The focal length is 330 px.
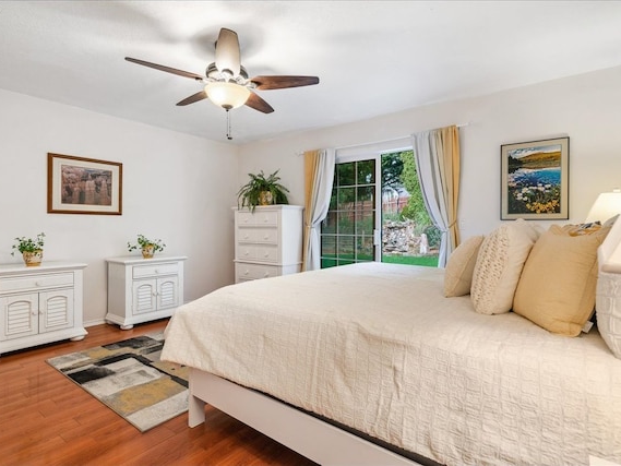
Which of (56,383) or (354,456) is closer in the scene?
(354,456)

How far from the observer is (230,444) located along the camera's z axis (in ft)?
5.59

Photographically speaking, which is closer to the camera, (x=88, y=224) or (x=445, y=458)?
(x=445, y=458)

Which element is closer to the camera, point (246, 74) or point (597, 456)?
point (597, 456)

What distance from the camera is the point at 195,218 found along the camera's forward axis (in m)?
4.82

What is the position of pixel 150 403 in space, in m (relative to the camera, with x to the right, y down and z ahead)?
(-1.02, 1.08, 2.05)

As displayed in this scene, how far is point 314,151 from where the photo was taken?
4.46 metres

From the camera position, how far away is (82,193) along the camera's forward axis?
3.65 meters

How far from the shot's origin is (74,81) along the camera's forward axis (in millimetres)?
2910

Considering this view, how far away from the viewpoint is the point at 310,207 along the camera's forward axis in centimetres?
450

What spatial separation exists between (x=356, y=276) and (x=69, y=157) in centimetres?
340

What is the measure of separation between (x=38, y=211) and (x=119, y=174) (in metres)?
0.93

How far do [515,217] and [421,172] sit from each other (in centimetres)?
99

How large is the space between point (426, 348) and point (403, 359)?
9cm

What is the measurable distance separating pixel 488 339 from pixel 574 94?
2.91 m

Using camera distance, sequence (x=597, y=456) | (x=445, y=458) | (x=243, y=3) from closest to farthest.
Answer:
(x=597, y=456) → (x=445, y=458) → (x=243, y=3)

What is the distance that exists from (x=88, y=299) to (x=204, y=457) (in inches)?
116

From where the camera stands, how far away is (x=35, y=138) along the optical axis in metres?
3.30

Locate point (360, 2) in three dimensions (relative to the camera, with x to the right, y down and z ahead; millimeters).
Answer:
(291, -1349, 1937)

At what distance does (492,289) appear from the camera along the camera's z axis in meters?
1.35

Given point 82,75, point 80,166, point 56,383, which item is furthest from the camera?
point 80,166

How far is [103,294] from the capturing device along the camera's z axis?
150 inches

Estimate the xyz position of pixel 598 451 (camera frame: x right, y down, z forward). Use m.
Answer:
(0.72, 0.54, 0.84)
